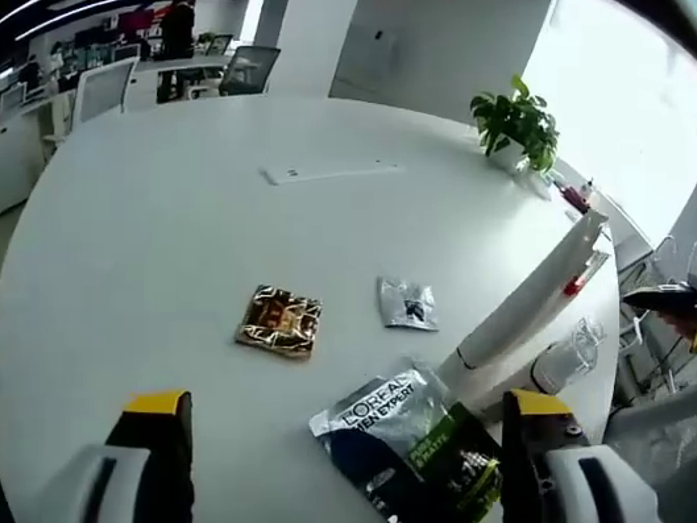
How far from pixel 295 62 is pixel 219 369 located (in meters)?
2.828

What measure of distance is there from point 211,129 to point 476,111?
34.92 inches

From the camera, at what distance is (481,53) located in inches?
71.25

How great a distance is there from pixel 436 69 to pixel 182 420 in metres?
3.064

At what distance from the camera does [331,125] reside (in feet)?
2.123

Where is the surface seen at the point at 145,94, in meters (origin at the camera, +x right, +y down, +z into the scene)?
(-1.429, -1.196, 1.297)

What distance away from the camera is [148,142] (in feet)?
1.329

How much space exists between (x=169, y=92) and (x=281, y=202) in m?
3.822

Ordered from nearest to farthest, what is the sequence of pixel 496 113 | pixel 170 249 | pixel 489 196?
pixel 170 249 < pixel 489 196 < pixel 496 113

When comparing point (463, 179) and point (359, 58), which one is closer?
point (463, 179)

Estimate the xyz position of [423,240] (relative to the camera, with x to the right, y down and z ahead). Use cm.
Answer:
(10.3, -2.9, 37.1)

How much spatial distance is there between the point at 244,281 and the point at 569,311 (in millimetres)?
489

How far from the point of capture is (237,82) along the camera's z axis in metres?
1.579

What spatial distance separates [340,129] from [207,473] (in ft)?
2.296

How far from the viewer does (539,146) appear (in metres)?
0.715

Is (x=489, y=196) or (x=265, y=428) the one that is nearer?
(x=265, y=428)

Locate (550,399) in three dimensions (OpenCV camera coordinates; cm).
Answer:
(7.4, 5.0, 7.2)

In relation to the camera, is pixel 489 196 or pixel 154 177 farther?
pixel 489 196

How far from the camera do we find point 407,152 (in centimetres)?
64.6

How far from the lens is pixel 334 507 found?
0.129 metres

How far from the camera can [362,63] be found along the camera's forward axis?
275.6 cm

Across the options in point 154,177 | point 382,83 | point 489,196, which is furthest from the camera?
point 382,83

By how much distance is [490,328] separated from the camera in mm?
177
